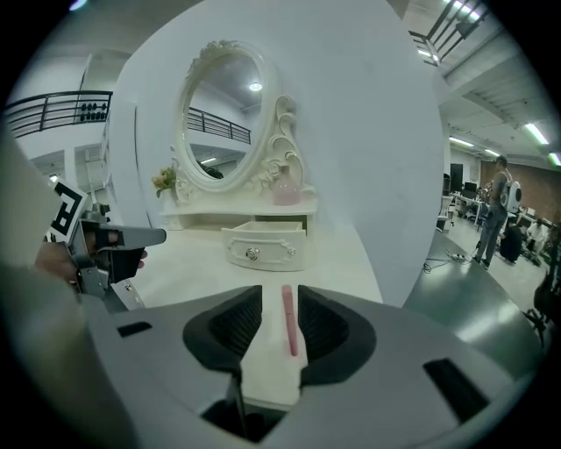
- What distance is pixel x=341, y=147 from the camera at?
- 34.7 centimeters
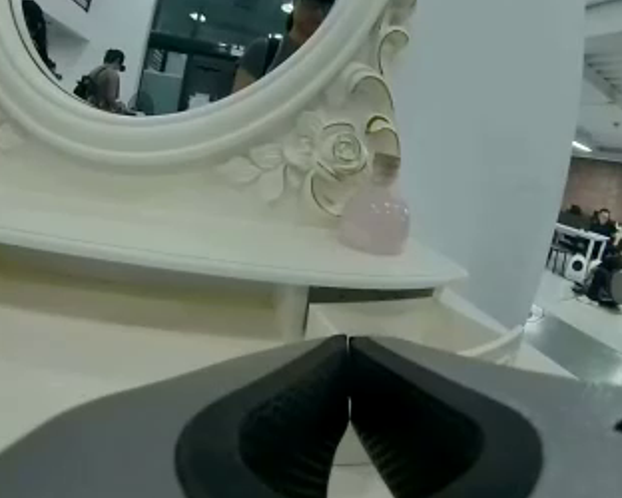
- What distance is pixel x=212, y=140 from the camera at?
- 29.1 centimeters
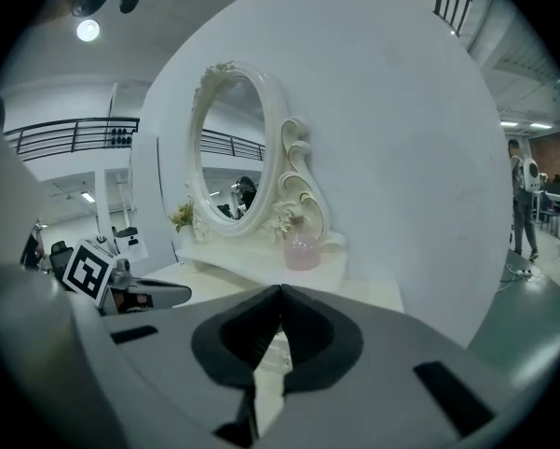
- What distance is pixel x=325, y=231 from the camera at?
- 30.7 centimeters
